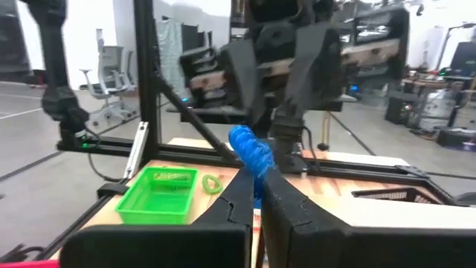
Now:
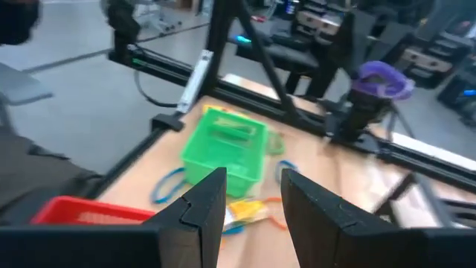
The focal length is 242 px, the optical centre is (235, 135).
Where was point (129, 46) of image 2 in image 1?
[76, 134]
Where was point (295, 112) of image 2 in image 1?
[230, 154]
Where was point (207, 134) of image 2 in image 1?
[151, 189]
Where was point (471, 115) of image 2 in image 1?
[418, 125]
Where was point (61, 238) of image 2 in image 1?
on the gripper
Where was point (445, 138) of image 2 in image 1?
[403, 150]
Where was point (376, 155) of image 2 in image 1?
[307, 172]
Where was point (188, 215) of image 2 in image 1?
on the gripper
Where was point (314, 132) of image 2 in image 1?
hidden
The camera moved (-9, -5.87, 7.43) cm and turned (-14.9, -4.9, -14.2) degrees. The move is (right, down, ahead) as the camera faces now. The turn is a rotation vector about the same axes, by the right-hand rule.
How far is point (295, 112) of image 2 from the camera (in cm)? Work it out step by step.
In image 1: (230, 154)
Lens distortion: small
Corrected for the turn = (230, 154) rotated by (14.9, 4.9, 14.2) degrees = (254, 92)
Disparity in x = 254 - 295 = -41 px
Pixels from centre = 254 - 235 = 19 px
Depth = (focal length × move right - pixels from centre × move ahead) / disparity = (242 × (-9) - 19 × 7.43) / (-41) = (-2178 - 141.17) / (-41) = -2319.17 / (-41) = 56.6 cm
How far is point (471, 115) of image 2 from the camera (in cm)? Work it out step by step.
In image 1: (418, 125)
Lens distortion: small
Corrected for the turn = (418, 125) rotated by (14.9, 4.9, 14.2) degrees = (462, 111)
Disparity in x = 462 - 471 = -9 px, too small to triangulate
Depth ≈ 341.4 cm
